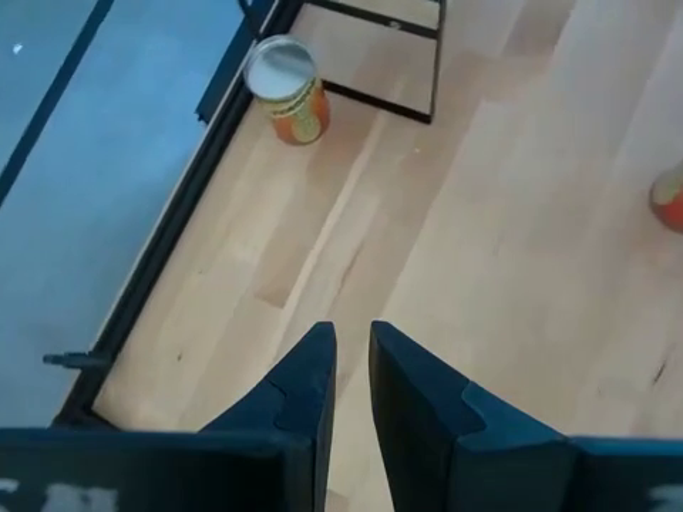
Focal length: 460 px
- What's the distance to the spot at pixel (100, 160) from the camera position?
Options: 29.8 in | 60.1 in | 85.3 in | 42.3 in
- 60.1 in
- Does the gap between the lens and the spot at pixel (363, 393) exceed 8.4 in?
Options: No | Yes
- Yes
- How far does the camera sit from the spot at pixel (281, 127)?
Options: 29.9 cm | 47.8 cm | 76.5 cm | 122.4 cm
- 47.8 cm
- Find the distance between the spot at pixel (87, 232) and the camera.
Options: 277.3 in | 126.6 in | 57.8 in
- 57.8 in
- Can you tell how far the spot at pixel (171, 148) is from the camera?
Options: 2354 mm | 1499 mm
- 1499 mm
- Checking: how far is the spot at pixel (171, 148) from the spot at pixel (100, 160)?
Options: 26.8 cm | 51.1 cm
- 26.8 cm
